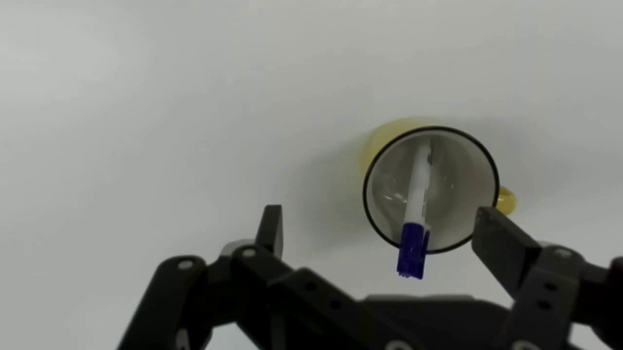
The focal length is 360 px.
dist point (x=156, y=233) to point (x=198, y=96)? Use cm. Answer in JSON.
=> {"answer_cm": 15.5}
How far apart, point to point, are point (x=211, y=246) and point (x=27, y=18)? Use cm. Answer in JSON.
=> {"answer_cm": 26.6}
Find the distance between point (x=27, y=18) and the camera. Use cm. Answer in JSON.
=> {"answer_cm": 31.5}
